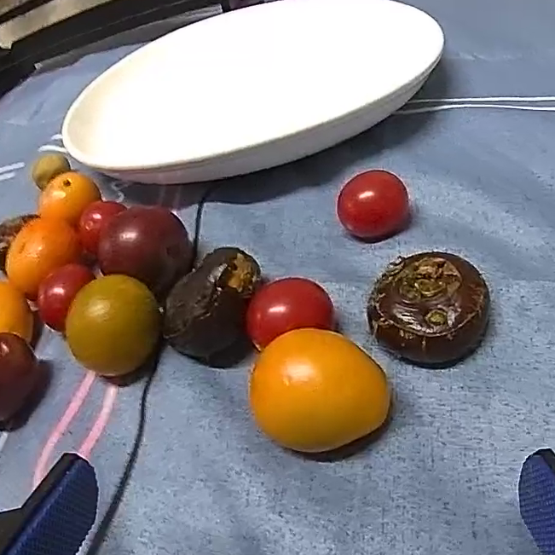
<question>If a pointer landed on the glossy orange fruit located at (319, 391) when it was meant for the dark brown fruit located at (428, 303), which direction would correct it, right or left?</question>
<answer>right</answer>
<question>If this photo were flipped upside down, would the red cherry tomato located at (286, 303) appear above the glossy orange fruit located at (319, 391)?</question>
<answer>no</answer>
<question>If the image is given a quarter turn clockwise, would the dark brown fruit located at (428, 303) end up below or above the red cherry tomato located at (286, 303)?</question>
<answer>below</answer>
